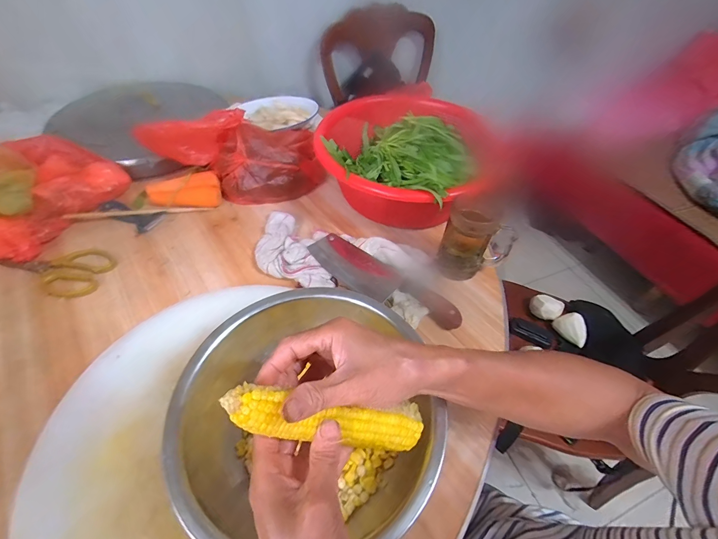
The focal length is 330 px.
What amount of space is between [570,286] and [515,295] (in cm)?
88.0

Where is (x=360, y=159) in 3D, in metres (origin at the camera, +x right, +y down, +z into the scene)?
(0.003, -0.213, 0.635)

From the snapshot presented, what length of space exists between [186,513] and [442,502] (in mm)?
268

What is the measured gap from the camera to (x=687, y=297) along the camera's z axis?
50.61 inches

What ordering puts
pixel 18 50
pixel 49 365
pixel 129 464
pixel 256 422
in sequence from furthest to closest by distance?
pixel 18 50 > pixel 49 365 > pixel 129 464 > pixel 256 422

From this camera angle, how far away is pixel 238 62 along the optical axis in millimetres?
1022

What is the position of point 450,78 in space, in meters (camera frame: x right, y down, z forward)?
(0.308, -0.645, 1.107)

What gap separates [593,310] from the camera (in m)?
0.939

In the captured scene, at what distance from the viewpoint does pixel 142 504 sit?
1.149 feet

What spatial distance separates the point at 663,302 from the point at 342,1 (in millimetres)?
1708

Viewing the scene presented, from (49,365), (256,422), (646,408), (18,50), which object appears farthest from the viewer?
(18,50)

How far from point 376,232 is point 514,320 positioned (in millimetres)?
465

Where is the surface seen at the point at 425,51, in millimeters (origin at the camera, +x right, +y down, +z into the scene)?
(231, -757, 1143)

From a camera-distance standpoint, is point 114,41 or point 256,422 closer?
point 256,422

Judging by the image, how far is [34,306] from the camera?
1.766ft

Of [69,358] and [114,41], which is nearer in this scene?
[69,358]

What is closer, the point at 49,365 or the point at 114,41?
the point at 49,365

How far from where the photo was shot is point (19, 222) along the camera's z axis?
1.882 feet

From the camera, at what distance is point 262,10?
99.3cm

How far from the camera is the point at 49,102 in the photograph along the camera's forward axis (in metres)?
0.922

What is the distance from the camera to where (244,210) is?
0.705m

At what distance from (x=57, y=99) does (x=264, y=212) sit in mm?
774

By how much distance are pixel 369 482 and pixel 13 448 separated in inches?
17.48
